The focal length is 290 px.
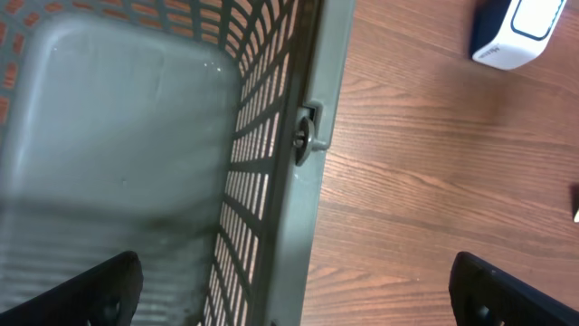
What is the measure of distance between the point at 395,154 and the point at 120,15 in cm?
40.6

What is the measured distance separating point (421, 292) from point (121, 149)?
471 mm

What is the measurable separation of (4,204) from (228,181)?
24.2cm

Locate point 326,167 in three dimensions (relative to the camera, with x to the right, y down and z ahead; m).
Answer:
(0.050, 0.006, 0.425)

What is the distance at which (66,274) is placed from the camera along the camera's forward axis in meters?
0.33

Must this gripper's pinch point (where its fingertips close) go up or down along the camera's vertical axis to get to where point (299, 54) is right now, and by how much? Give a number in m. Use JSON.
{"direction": "up", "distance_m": 0.088}

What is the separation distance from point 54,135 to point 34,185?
0.195 ft

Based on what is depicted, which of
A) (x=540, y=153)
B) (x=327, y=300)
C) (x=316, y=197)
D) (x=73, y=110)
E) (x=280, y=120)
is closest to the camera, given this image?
(x=316, y=197)

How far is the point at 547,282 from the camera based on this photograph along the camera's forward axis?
1.683ft

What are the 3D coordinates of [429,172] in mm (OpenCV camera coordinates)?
(218, 13, 464)

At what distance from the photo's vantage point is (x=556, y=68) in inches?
21.08

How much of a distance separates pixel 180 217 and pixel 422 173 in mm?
362

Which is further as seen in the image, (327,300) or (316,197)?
(327,300)

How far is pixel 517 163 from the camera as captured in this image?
507 millimetres

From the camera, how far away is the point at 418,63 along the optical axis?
1.531 feet

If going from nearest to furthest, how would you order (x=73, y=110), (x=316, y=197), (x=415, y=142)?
(x=316, y=197) < (x=73, y=110) < (x=415, y=142)

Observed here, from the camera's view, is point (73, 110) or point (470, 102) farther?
point (470, 102)

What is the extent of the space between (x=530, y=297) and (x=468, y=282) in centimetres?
1.9

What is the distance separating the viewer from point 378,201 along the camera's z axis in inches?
17.40

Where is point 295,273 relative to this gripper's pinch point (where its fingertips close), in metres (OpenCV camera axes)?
(0.003, 0.016, 0.036)

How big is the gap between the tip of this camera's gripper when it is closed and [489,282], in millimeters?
55

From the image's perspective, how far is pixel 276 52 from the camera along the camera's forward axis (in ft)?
0.66

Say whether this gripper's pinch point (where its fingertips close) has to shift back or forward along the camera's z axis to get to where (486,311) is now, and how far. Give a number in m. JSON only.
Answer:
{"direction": "back", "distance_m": 0.022}

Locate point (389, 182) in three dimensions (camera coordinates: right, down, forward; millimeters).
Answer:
(149, 28, 447)

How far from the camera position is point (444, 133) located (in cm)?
47.4

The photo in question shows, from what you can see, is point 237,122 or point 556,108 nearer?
point 237,122

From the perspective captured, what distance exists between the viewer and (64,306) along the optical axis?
0.220 ft
